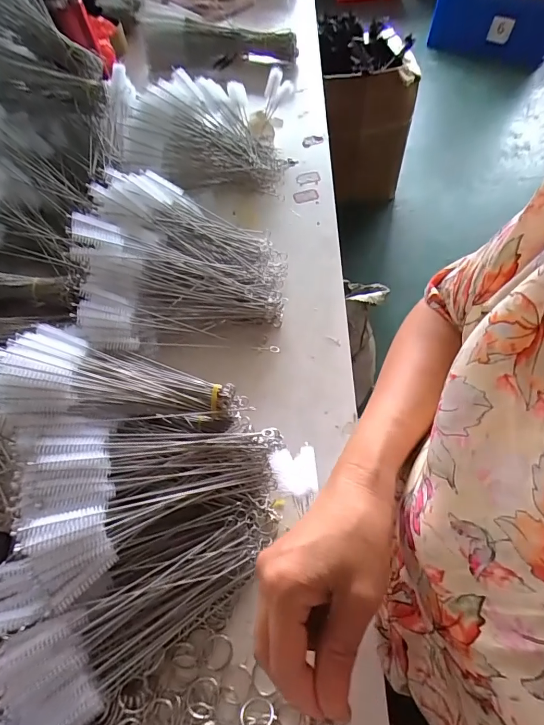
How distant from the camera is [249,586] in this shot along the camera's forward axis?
0.350 metres

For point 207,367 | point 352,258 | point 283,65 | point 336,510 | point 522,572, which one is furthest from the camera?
point 352,258

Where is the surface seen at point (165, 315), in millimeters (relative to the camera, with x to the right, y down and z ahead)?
(-116, -51, 447)

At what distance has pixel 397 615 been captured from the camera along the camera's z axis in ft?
0.943

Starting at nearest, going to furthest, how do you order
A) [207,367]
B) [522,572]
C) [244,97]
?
[522,572] < [207,367] < [244,97]

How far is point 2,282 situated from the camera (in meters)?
0.473

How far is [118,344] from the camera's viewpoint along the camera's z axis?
42.0cm

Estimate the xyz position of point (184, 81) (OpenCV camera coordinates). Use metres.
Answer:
(-0.125, -0.399, 0.582)

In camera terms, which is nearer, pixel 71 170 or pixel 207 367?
pixel 207 367

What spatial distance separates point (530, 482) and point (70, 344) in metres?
0.370

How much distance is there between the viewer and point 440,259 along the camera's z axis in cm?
160.9

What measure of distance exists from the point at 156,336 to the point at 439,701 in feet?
1.244

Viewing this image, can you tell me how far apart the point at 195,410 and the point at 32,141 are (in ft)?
1.555

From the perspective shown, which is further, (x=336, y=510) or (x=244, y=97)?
(x=244, y=97)

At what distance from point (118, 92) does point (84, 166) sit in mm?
133

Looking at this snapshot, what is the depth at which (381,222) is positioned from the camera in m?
1.529

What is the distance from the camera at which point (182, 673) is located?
12.84 inches

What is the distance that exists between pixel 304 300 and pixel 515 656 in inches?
15.39

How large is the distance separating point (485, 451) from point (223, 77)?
2.898 feet

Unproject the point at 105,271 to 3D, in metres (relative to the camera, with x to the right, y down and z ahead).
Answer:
(-0.179, -0.098, 0.441)

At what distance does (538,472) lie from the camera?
0.183 m

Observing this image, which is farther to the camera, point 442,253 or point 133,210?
point 442,253

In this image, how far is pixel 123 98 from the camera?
599mm
